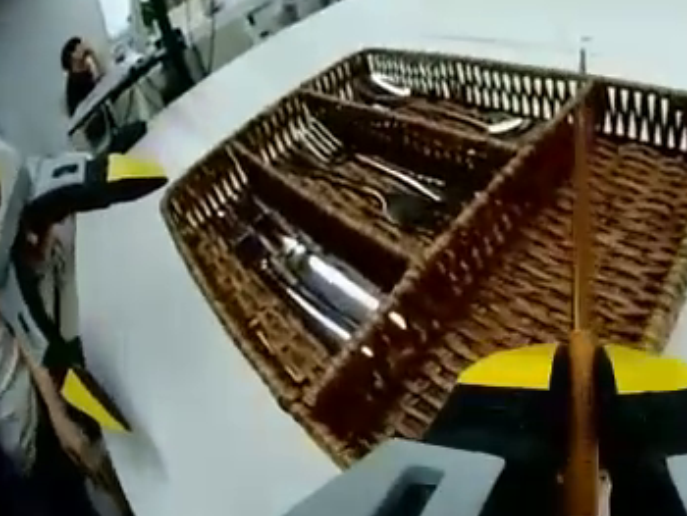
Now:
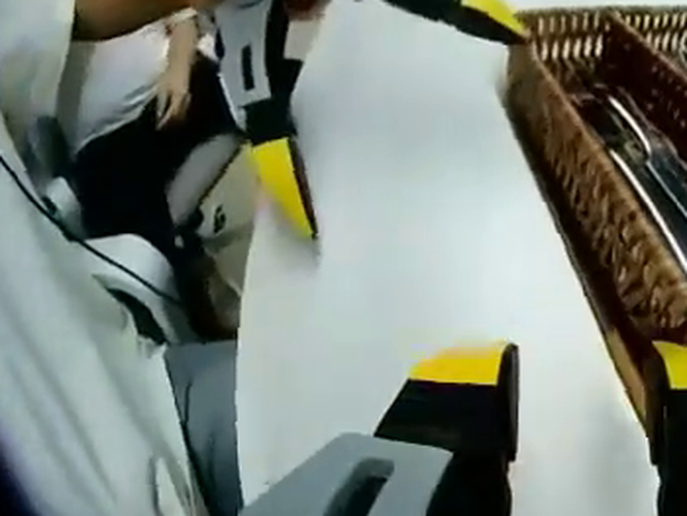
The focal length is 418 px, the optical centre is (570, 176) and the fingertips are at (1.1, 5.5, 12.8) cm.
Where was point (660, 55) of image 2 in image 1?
[265, 167]
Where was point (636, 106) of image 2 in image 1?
[281, 216]
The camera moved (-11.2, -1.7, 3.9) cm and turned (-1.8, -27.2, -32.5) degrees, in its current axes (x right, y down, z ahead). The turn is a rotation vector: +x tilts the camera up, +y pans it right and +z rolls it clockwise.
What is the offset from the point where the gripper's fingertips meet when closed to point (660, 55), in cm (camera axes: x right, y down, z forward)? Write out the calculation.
Match in image 1: (265, 167)
Lens distortion: too large to triangulate
Depth by eye: about 27.3 cm
Right of the camera: about 6.2 cm
Down from the camera: about -8.3 cm
Offset = (right, down, depth) - fingertips = (6.2, -8.3, 27.3) - (1.1, 5.5, 12.8) = (5.1, -13.8, 14.5) cm
Between the fingers? no
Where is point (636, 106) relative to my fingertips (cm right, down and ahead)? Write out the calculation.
Match in image 1: (281, 216)
Lens distortion: too large to triangulate
Depth by eye: about 29.4 cm
Right of the camera: about 4.8 cm
Down from the camera: about -5.0 cm
Offset = (right, down, depth) - fingertips = (4.8, -5.0, 29.4) - (1.1, 5.5, 12.8) = (3.7, -10.5, 16.6) cm
Between the fingers? no
